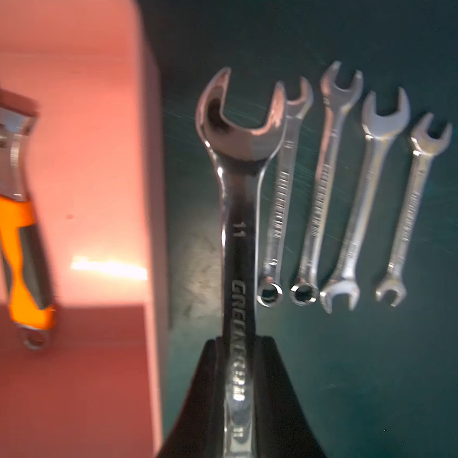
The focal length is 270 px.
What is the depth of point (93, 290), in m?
0.215
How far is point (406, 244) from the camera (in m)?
0.226
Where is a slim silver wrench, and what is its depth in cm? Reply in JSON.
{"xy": [269, 294], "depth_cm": 22.9}
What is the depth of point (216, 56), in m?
0.184
